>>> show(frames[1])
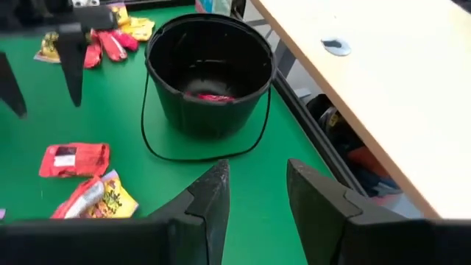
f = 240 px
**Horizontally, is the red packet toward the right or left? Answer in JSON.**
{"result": "left"}

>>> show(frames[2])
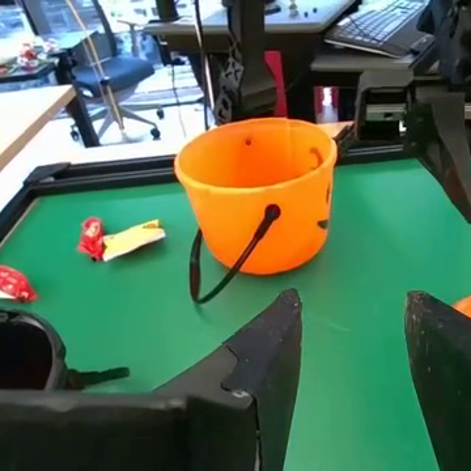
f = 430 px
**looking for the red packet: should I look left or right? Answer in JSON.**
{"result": "left"}

